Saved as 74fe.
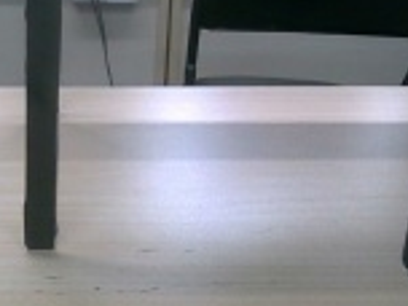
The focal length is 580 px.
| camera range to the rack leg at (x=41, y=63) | 255 millimetres. |
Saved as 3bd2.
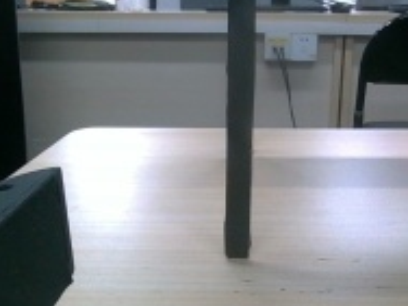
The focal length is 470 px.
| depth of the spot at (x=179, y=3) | 2199 millimetres. |
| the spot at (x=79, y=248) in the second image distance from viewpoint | 314 millimetres. |
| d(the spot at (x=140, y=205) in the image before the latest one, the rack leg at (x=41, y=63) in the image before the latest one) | 117 millimetres. |
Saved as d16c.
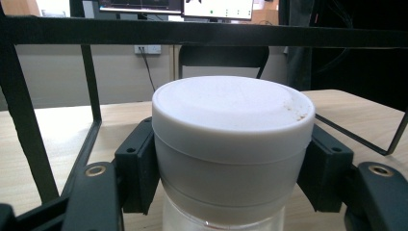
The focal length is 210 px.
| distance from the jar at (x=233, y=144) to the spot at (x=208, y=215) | 30 millimetres. |
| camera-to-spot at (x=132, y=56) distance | 1261 millimetres. |
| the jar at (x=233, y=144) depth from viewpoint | 62 millimetres. |
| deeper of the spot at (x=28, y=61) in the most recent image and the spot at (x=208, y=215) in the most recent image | The spot at (x=28, y=61) in the most recent image. |
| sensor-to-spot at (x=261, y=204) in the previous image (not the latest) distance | 366 millimetres. |
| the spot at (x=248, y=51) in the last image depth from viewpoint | 971 millimetres. |
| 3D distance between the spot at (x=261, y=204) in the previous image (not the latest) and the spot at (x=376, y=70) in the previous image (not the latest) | 721 millimetres. |
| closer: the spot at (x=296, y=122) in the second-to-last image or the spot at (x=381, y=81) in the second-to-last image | The spot at (x=381, y=81) in the second-to-last image. |
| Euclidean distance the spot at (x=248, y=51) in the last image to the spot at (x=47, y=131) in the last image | 842 millimetres. |
